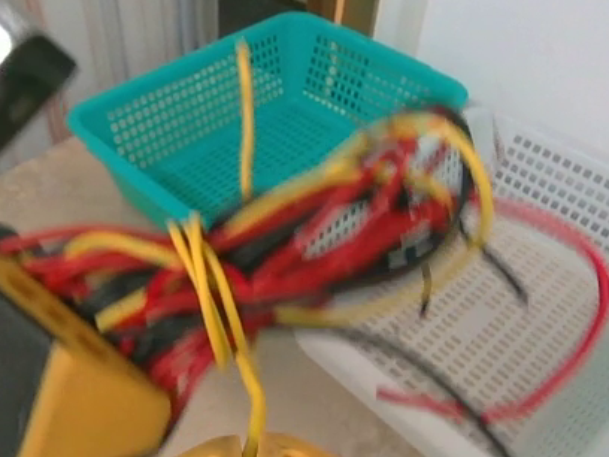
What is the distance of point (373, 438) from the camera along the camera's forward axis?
46.6 cm

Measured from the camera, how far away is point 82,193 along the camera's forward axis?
638 mm

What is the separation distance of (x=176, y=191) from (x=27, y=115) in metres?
0.479

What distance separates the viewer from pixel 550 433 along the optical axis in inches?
17.97

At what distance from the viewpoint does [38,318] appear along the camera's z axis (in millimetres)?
136

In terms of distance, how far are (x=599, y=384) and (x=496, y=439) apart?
9.1 centimetres

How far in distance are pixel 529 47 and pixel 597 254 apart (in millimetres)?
237

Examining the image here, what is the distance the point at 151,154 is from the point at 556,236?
1.441 ft

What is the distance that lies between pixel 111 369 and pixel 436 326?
17.13 inches

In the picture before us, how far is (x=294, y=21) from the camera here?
733 millimetres

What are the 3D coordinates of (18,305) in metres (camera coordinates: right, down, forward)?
(-0.068, 0.018, 0.133)

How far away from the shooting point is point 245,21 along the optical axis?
2606mm

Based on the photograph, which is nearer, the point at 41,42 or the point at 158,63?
the point at 41,42

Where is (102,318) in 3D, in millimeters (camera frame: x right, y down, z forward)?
(-57, 25, 159)

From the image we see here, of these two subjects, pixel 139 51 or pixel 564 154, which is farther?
pixel 139 51

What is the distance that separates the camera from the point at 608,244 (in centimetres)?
59.1

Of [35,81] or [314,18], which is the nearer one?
[35,81]

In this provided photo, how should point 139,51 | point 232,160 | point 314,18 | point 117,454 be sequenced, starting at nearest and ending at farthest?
point 117,454
point 232,160
point 314,18
point 139,51

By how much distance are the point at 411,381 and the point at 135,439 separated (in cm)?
37.8

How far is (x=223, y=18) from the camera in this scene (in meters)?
2.606

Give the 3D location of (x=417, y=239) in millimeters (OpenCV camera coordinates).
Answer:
(33, 3, 178)

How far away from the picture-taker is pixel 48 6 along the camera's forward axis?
672 mm

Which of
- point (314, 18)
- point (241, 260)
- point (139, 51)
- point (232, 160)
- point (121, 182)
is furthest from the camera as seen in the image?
point (139, 51)
